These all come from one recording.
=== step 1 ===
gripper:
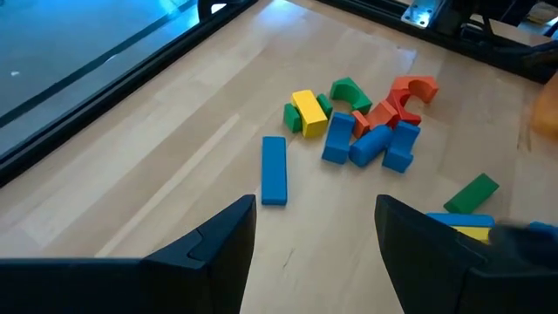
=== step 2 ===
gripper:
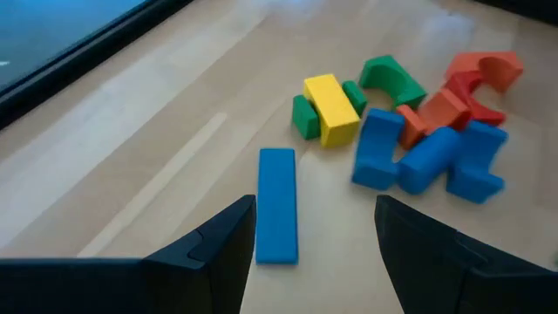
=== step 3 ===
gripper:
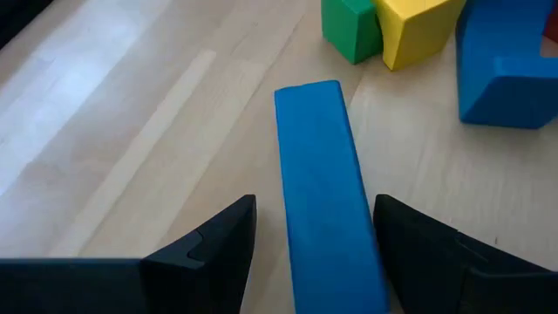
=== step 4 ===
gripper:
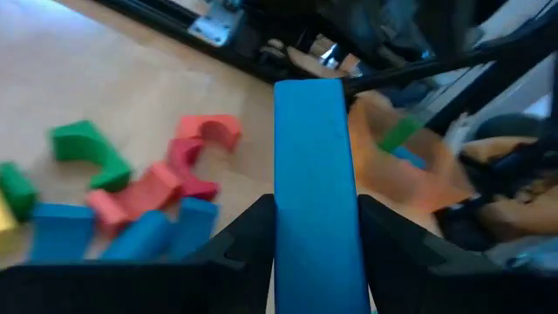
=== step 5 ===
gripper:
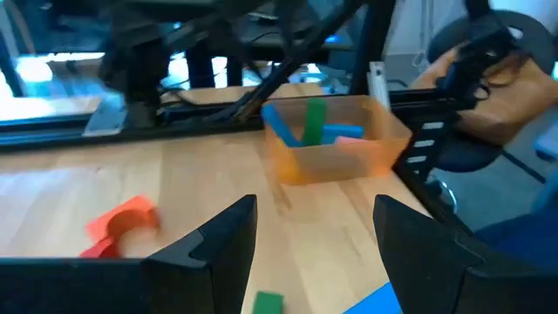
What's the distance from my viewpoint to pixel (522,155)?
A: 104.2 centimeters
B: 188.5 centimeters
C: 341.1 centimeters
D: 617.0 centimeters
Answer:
B
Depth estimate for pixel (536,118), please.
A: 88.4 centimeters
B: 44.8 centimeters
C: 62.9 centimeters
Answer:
A
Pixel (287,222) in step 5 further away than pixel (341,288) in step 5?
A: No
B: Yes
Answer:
B
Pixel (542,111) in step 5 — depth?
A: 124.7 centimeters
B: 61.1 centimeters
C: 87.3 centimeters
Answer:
C
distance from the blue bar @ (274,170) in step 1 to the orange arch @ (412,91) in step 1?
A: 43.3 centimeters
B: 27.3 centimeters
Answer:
B
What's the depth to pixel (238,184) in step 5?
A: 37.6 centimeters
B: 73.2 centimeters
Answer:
A
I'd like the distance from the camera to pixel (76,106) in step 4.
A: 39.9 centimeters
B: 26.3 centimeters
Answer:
B
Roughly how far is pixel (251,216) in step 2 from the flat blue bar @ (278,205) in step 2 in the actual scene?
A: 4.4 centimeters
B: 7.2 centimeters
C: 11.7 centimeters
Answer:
C
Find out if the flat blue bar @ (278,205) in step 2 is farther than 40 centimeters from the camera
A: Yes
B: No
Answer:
B
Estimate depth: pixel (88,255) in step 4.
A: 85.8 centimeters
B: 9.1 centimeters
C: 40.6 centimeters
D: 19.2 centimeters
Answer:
D
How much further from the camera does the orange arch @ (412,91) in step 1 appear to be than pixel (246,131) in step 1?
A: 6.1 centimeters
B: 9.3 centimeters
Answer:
A
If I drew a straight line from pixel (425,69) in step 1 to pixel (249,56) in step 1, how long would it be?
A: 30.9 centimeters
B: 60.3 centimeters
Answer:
A
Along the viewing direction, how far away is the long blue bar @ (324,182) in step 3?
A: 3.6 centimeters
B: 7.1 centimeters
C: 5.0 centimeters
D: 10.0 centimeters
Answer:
D
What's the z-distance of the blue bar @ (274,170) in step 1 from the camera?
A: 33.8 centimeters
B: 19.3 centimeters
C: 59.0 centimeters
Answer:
A
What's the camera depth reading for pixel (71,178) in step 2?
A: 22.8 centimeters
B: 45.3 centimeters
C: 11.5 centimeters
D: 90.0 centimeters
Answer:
A
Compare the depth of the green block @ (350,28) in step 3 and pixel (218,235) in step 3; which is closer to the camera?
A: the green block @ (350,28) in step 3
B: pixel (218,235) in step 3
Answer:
B
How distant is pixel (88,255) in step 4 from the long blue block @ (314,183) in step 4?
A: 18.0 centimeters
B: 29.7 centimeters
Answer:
A
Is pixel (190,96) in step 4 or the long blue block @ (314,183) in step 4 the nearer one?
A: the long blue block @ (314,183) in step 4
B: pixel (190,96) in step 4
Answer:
A
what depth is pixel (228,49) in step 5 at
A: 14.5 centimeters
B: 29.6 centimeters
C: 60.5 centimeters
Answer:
B
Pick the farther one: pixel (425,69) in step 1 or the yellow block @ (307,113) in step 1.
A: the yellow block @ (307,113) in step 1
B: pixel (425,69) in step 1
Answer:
B
